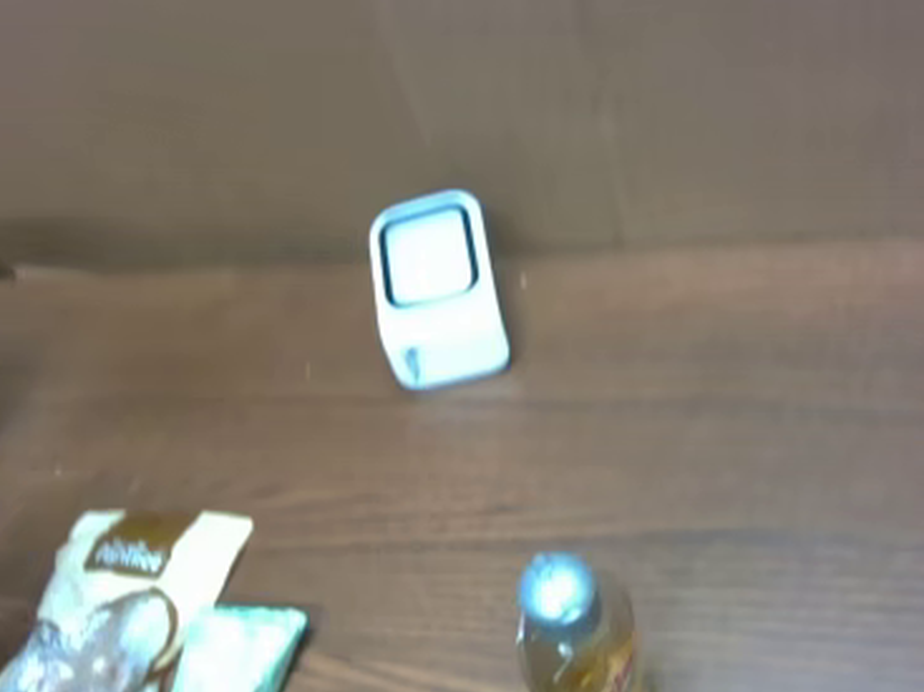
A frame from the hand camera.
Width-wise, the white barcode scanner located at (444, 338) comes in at 3 inches.
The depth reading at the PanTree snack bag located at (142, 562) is 23 inches.
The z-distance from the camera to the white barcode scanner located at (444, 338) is 23 inches.
